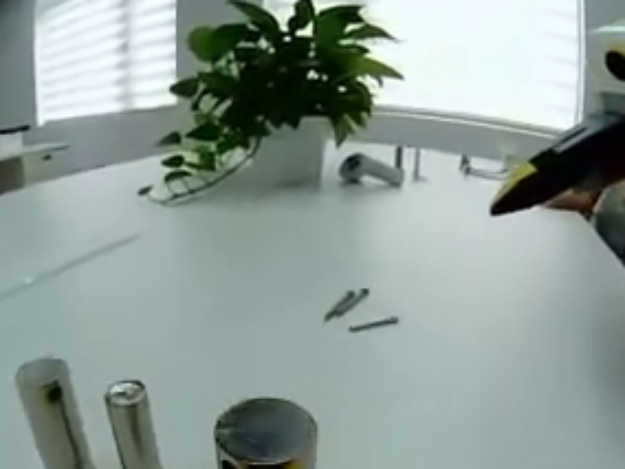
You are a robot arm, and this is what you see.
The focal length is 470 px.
Input: In terms of depth, which comes first from the camera: the surface at (18, 421) or the surface at (302, 38)?
Output: surface at (18, 421)
Input: In terms of depth, which comes first from the camera: the surface at (93, 300) or the surface at (221, 410)?
Output: surface at (221, 410)
Input: In terms of depth, which comes first from the camera: the surface at (309, 25) or the surface at (555, 97)?
Output: surface at (309, 25)
Input: Give me the depth of the surface at (615, 342). (in centimeters)
Output: 30.5
Input: Q: distance between the surface at (615, 342) and the surface at (302, 38)? (in centimeters)
Output: 73.1
